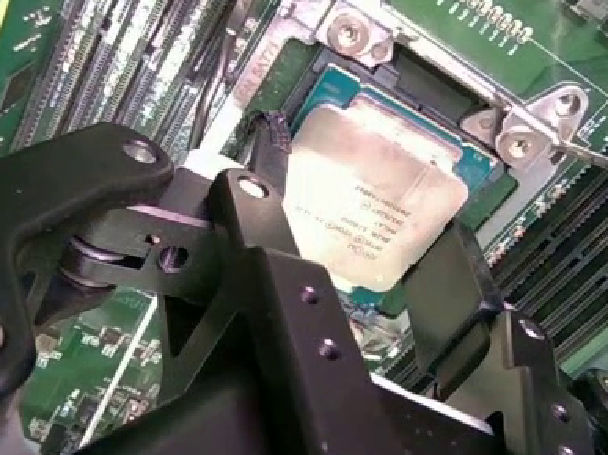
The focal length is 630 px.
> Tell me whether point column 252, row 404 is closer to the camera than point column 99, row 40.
yes
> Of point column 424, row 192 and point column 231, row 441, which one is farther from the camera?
Point column 424, row 192 sits farther back.
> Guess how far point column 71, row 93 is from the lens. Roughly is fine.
About 143 millimetres from the camera.
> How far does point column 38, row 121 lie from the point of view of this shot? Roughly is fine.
It's 147 millimetres away.
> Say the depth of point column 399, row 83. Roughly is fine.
Depth: 140 millimetres.
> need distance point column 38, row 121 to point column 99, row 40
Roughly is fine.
Close to 26 millimetres.
